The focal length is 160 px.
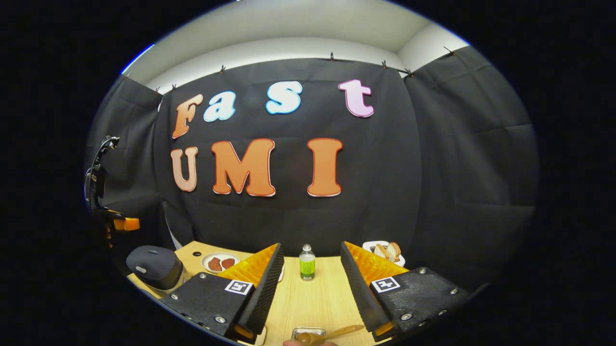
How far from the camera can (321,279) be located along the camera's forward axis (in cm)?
51.2

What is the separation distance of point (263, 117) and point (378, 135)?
60.7cm

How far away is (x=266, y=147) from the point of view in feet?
2.353

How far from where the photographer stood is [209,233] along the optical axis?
2.505 feet

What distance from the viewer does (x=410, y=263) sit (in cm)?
64.6

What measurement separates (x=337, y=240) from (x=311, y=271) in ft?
0.975

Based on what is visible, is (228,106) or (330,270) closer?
(330,270)

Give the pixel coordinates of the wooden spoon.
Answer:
[331, 334]

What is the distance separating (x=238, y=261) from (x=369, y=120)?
3.504 ft

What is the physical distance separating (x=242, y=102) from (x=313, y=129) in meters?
0.450

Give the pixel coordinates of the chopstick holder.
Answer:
[309,332]

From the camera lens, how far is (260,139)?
71.9 centimetres

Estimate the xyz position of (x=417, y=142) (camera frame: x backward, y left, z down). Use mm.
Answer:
(-728, -634, -225)

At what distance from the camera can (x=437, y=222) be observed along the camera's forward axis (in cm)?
55.6

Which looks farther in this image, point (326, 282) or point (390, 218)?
point (390, 218)

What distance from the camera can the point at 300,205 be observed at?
0.738 m

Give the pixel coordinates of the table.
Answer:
[312, 298]

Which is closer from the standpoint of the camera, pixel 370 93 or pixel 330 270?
pixel 330 270

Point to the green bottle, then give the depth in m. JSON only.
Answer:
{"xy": [306, 262], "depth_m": 0.485}

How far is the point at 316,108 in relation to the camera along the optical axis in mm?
719

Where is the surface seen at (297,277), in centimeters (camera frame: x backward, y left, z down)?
(-53.2, 5.1, 49.8)
